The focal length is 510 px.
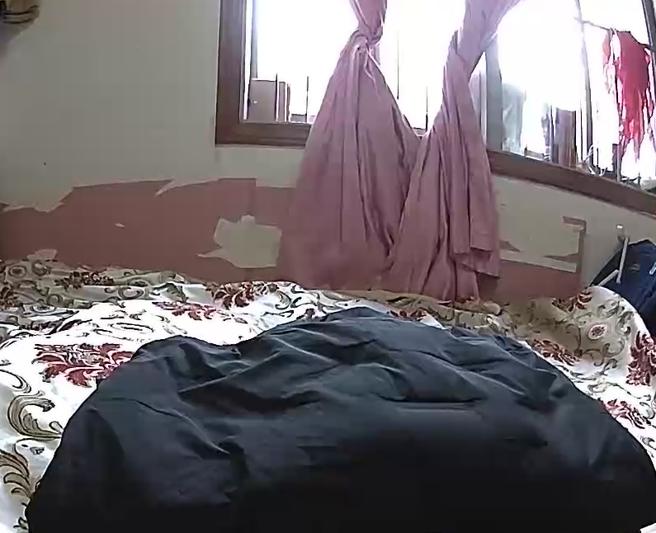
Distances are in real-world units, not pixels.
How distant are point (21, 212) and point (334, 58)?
1.265 metres

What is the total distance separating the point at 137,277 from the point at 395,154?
0.869 metres

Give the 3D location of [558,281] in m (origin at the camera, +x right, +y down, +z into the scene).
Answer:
(0.777, 0.007, 1.589)

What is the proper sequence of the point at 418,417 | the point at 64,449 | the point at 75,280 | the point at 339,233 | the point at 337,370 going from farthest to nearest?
the point at 339,233 > the point at 75,280 > the point at 337,370 > the point at 418,417 > the point at 64,449

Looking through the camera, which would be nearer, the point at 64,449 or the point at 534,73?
the point at 64,449

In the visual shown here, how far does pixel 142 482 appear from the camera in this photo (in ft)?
0.991

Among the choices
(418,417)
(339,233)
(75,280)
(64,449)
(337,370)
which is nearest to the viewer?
(64,449)

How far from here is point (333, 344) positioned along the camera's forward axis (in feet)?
1.531

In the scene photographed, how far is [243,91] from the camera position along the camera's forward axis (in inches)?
64.32

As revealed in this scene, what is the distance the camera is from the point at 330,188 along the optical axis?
62.09 inches

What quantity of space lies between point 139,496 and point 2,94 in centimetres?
190.7

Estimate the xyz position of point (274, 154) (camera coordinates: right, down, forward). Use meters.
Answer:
(-0.160, -0.369, 1.638)

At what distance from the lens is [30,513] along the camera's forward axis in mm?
273

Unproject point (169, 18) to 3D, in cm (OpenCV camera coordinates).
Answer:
(-48.5, -91.3, 160.2)

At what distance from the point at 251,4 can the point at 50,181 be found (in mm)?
969

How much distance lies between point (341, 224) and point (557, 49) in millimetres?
1074

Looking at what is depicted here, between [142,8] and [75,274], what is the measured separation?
1011 mm

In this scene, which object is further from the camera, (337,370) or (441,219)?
(441,219)

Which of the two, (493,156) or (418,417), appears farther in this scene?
(493,156)

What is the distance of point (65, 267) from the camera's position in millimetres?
1466

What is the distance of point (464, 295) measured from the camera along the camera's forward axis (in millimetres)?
1554

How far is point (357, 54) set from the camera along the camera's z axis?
1.586 m

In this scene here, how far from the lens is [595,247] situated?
157.9cm
